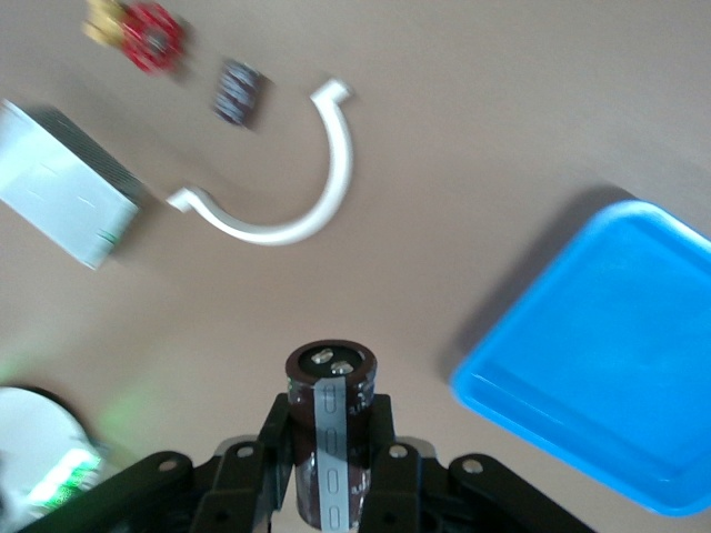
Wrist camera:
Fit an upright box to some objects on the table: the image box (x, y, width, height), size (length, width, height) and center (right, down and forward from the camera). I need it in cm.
- white curved handle: [167, 79, 185, 166]; [19.6, 10.1, 2.6]; [-6.6, -7.5, 40.2] cm

